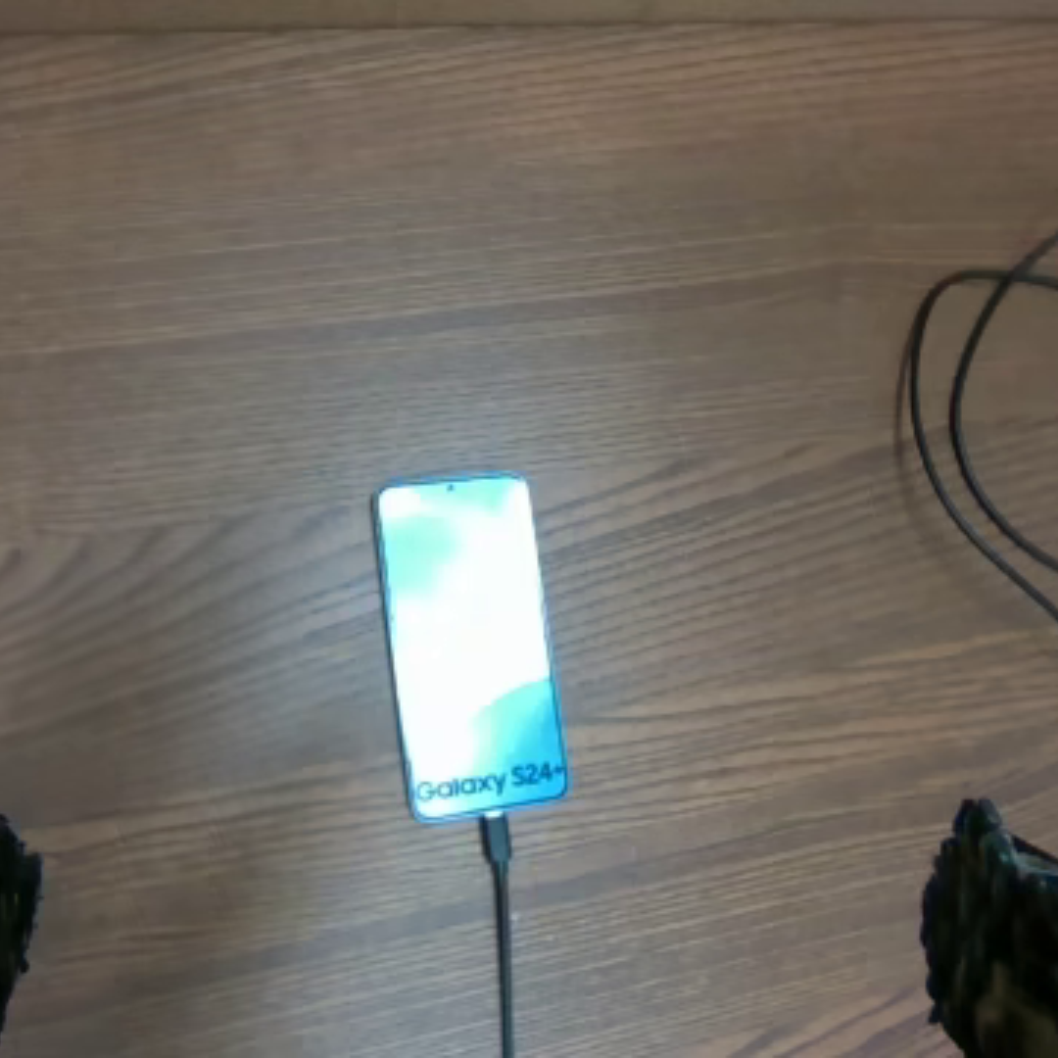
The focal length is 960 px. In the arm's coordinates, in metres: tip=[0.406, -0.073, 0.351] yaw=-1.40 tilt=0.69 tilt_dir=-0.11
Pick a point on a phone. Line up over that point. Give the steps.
Phone: pixel (462, 571)
Spot straight below the gripper: (311, 757)
Offset right in the picture ≈ 0.068 m
Offset up in the picture ≈ 0.088 m
Picture right, in the arm's axes = (cos(yaw), sin(yaw)) = (cos(-1.40), sin(-1.40)) = (0.170, -0.985)
Picture up, in the arm's axes = (-sin(yaw), cos(yaw)) = (0.985, 0.170)
Move = offset right × picture right + offset up × picture up = 0.068 × (0.170, -0.985) + 0.088 × (0.985, 0.170) = (0.098, -0.052) m
Target = tip + move = (0.406, -0.073) + (0.098, -0.052) = (0.504, -0.125) m
Distance to move = √(0.098² + (-0.052)²) = 0.111 m
Lined up before the move (within 0.02 m)? 0.111 ≥ 0.02, so no
